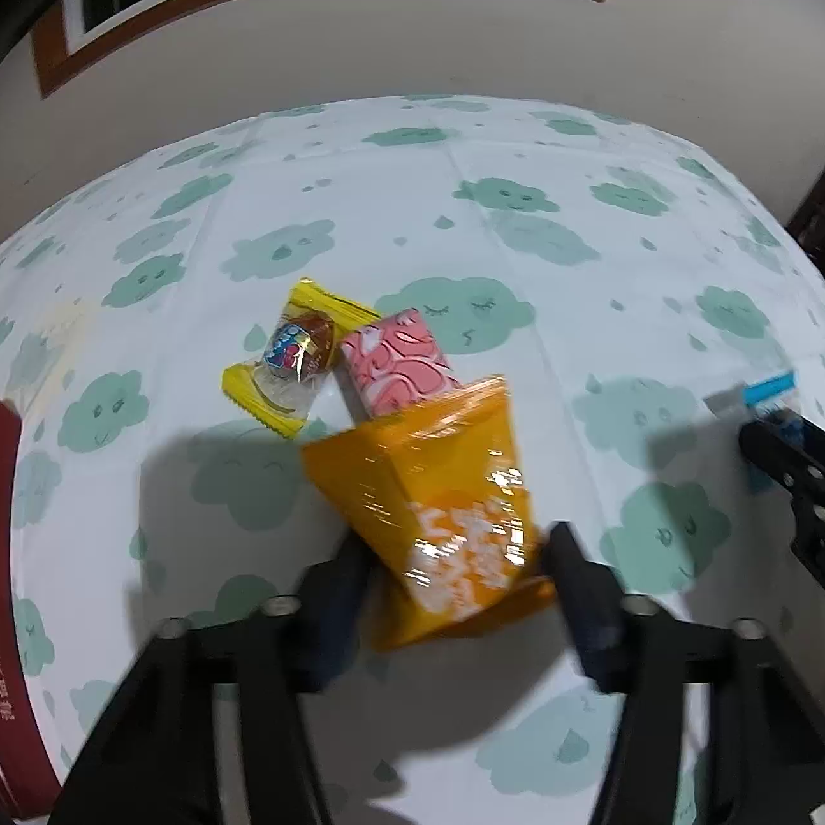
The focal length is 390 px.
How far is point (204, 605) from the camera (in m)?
0.107
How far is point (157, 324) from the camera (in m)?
0.155
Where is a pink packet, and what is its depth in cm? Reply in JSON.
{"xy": [396, 366], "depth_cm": 12.7}
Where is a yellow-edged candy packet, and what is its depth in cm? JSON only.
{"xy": [294, 357], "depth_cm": 13.0}
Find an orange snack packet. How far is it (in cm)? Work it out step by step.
Location: (441, 507)
Edges: (399, 409), (476, 615)
Span in the image = sqrt((476 - 399)^2 + (615 - 409)^2) = 220 px
Real span: about 5.8 cm
Distance = focal length * real span / span in the image = 390 * 5.8 / 220 = 10.3 cm
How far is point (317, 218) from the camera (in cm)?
19.7
